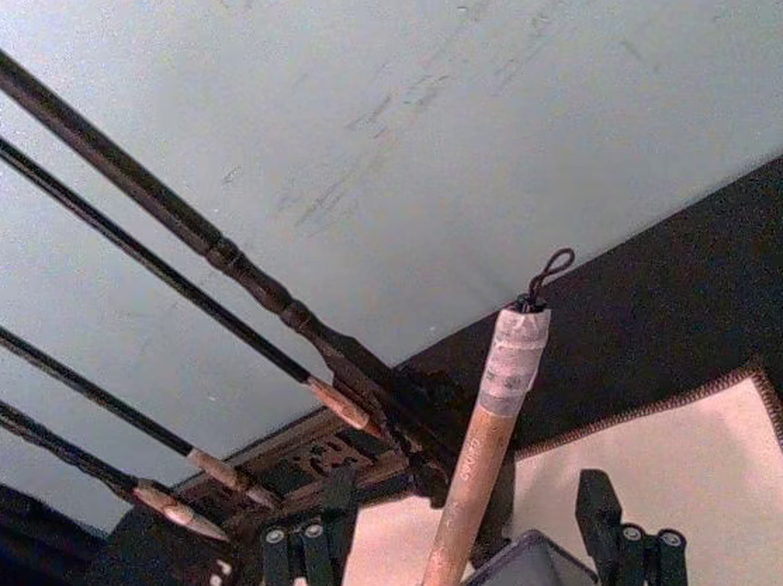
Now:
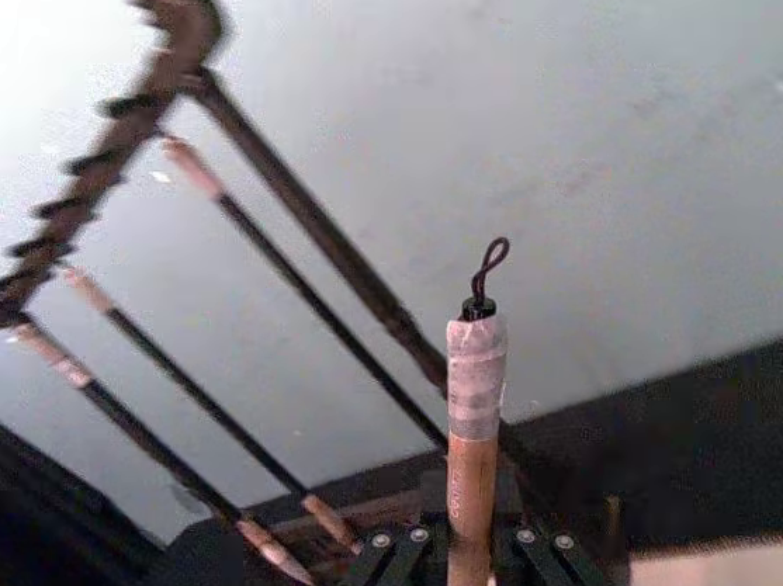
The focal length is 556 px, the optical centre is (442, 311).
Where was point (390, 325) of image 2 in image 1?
[214, 260]
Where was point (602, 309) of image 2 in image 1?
[475, 226]
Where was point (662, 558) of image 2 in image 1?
[541, 452]
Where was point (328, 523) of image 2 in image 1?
[219, 474]
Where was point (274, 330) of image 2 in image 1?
[159, 297]
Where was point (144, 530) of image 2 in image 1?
[84, 525]
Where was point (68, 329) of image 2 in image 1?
out of view
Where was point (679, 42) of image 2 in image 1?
out of view
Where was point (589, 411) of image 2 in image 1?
[481, 329]
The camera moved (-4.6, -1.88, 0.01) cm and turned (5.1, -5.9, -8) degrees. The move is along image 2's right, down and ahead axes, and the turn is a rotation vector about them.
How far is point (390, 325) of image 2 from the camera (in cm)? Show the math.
In image 1: (214, 260)
Lens distortion: small
Without the rotation = (214, 260) rotated by (-5.1, 5.9, 8) degrees = (285, 284)
Disparity in x = 285 − 390 = -105 px
Pixels from centre = 285 − 442 = -157 px
Depth = (focal length × move right − pixels from centre × move ahead) / disparity = (556 × (-4.6) − (-157) × 0.01) / (-105) = (-2557.6 − (-1.57)) / (-105) = -2556.03 / (-105) = 24.3 cm
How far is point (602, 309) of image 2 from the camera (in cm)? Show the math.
In image 1: (475, 226)
Lens distortion: small
Without the rotation = (475, 226) rotated by (-5.1, 5.9, 8) degrees = (540, 285)
Disparity in x = 540 − 602 = -62 px
Pixels from centre = 540 − 442 = 98 px
Depth = (focal length × move right − pixels from centre × move ahead) / disparity = (556 × (-4.6) − 98 × 0.01) / (-62) = (-2557.6 − 0.98) / (-62) = -2558.58 / (-62) = 41.3 cm
